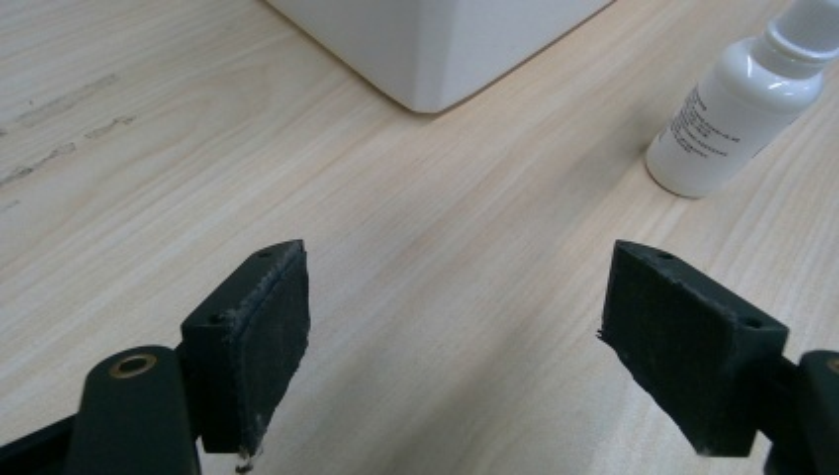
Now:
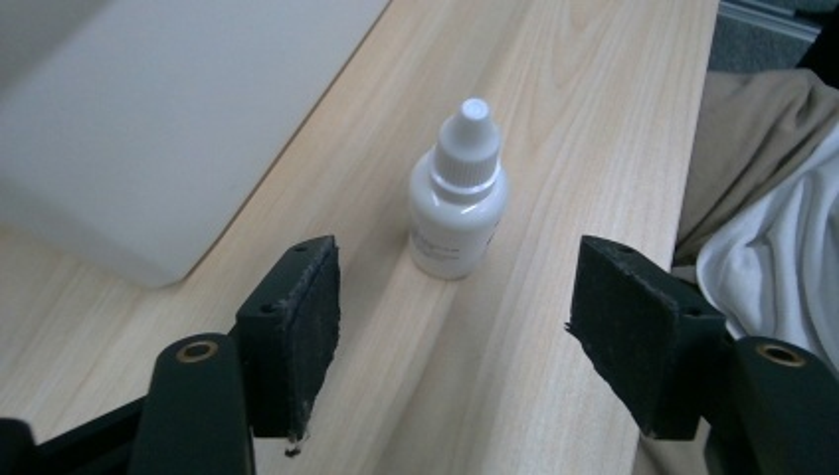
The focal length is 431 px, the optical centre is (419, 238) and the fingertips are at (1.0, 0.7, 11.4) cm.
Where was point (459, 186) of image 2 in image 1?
[799, 46]
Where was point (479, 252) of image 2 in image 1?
[744, 160]
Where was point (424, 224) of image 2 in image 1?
[719, 99]
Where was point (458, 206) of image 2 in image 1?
[774, 77]
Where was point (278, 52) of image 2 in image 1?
out of view
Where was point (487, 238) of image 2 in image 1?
[768, 140]
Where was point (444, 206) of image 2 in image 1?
[756, 77]
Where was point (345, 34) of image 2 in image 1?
out of view
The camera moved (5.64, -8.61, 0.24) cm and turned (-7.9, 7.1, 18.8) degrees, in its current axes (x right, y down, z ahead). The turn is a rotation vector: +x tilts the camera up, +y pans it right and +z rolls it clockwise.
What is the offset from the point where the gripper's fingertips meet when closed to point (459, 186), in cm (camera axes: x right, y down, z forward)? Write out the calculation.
Same point in image 1: (799, 46)
Lens distortion: small
Corrected for the turn = (799, 46) rotated by (7.9, -7.1, -18.8) degrees = (654, -116)
Disparity in y = -116 - 186 = -302 px
Pixels from centre = -116 - 238 = -354 px
Depth = (focal length * move down - pixels from centre * move ahead) / disparity = (431 * (-8.61) - (-354) * 0.24) / (-302) = (-3710.91 - (-84.96)) / (-302) = -3625.95 / (-302) = 12.0 cm
Right of the camera = (x - centre x) * depth / focal length = (459 - 419) * 12.0 / 431 = 1.1 cm
Down from the camera = (y - centre y) * depth / focal length = (186 - 238) * 12.0 / 431 = -1.4 cm
From the fingertips = (right, down, depth) - fingertips = (1.1, -1.4, 12.0) - (1.0, 0.7, 11.4) = (0.1, -2.1, 0.6) cm
Between the fingers? no
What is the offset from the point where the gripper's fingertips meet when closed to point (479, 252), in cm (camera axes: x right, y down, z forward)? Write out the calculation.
Same point in image 1: (744, 160)
Lens distortion: small
Corrected for the turn = (744, 160) rotated by (7.9, -7.1, -18.8) degrees = (632, 15)
Disparity in y = 15 - 252 = -237 px
Pixels from centre = 15 - 238 = -223 px
Depth = (focal length * move down - pixels from centre * move ahead) / disparity = (431 * (-8.61) - (-223) * 0.24) / (-237) = (-3710.91 - (-53.52)) / (-237) = -3657.39 / (-237) = 15.4 cm
Right of the camera = (x - centre x) * depth / focal length = (479 - 419) * 15.4 / 431 = 2.1 cm
Down from the camera = (y - centre y) * depth / focal length = (252 - 238) * 15.4 / 431 = 0.5 cm
From the fingertips = (right, down, depth) - fingertips = (2.1, 0.5, 15.4) - (1.0, 0.7, 11.4) = (1.1, -0.2, 4.0) cm
Between the fingers? no
